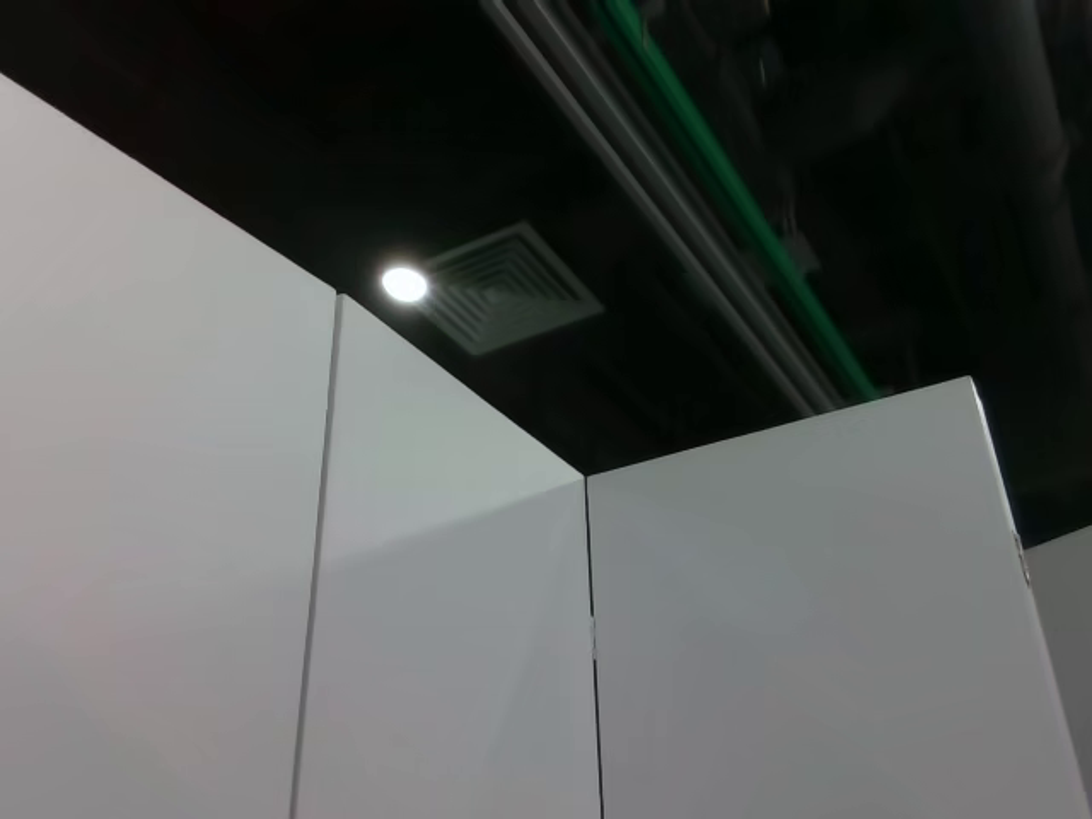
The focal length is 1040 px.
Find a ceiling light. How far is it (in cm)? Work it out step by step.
Location: (403, 282)
Edges: (383, 284), (427, 284)
Apparent size = 427 − 383 = 44 px
True size ≈ 15.0 cm
Distance from the camera = focal length × true size / apparent size = 1040 × 15.0 / 44 = 354.5 cm
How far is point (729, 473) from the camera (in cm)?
108.8
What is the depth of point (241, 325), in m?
0.736
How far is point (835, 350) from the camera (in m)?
4.041
